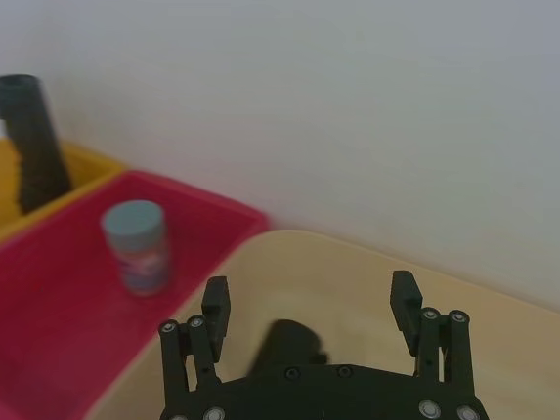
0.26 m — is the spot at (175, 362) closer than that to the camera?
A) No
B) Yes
B) Yes
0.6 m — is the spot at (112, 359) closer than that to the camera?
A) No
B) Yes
B) Yes
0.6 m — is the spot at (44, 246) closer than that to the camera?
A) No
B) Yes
B) Yes
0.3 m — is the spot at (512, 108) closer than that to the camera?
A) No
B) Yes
B) Yes
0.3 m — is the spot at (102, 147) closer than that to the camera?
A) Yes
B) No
B) No
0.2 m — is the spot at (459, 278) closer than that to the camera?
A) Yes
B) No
B) No
